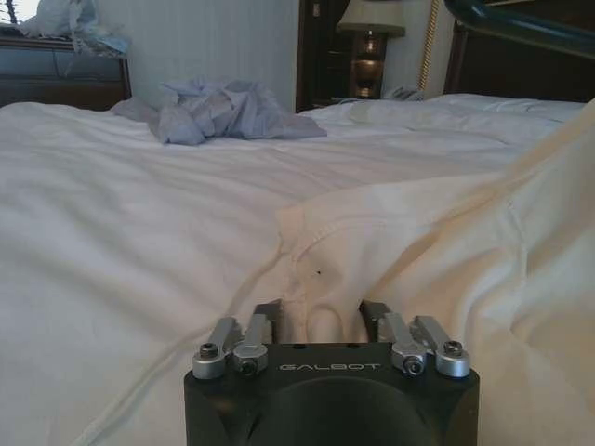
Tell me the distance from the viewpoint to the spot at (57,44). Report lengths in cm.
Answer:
212 centimetres from the camera.
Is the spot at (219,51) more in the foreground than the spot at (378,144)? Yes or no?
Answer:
No.
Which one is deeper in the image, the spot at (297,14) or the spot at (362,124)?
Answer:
I'd go with the spot at (297,14).
